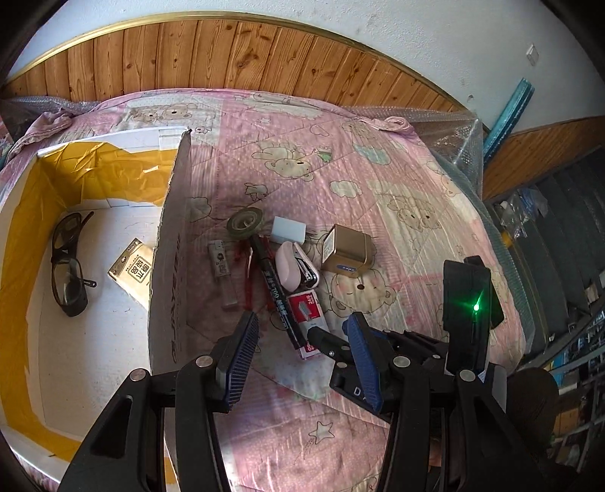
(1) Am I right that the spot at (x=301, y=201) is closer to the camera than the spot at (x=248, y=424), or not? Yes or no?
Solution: no
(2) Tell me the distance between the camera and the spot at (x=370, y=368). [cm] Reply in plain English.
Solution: Close to 8.0 cm.
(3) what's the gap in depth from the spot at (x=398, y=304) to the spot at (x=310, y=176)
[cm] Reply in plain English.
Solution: Estimated 7.6 cm.
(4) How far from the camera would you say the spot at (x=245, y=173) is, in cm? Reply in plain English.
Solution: Around 34.3 cm.
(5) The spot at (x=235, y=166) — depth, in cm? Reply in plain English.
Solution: Roughly 34.4 cm from the viewpoint.
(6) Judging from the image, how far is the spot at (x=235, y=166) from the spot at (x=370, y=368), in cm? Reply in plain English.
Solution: It's about 35.1 cm.
